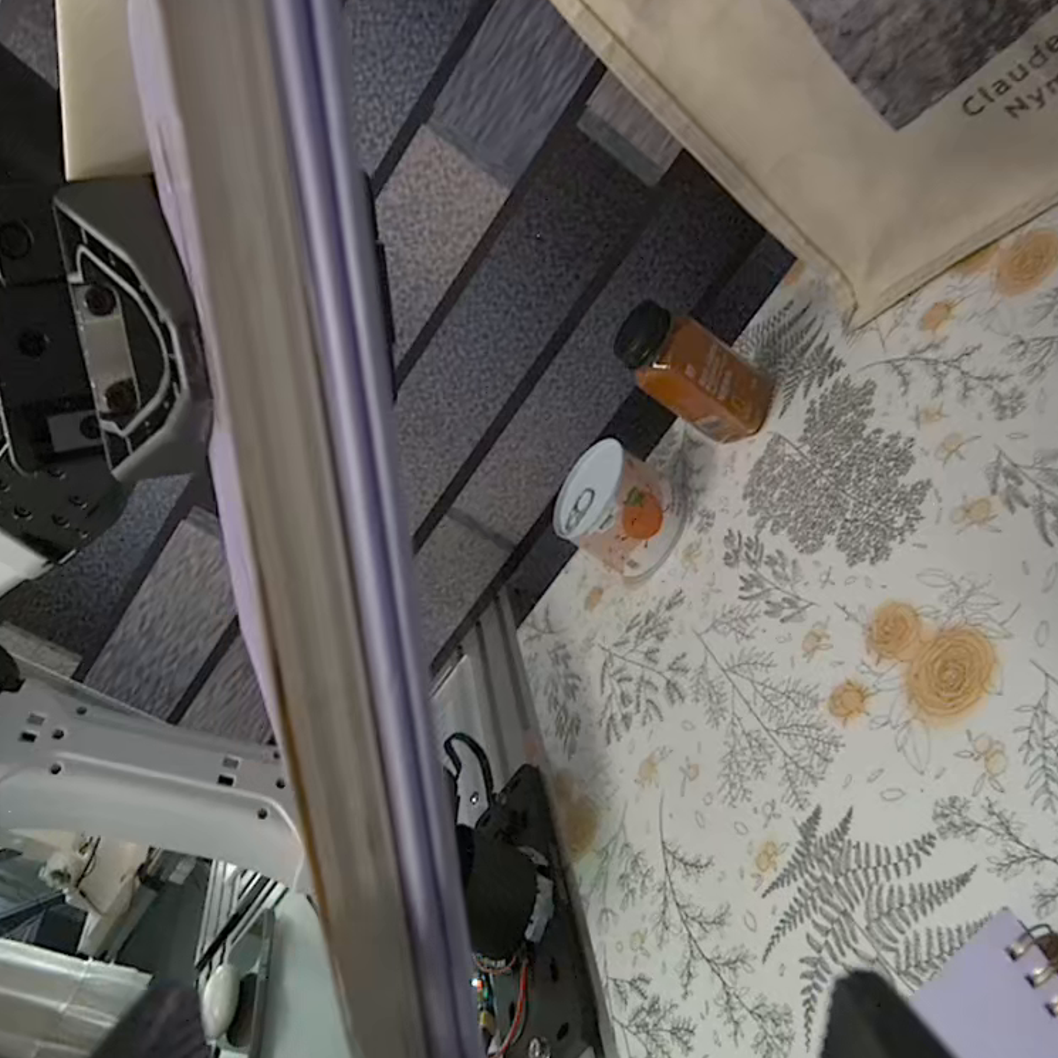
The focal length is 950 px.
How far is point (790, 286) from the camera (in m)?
0.692
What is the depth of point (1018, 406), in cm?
46.7
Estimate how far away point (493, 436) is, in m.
0.804
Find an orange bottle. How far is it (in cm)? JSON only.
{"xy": [702, 381], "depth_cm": 62.2}
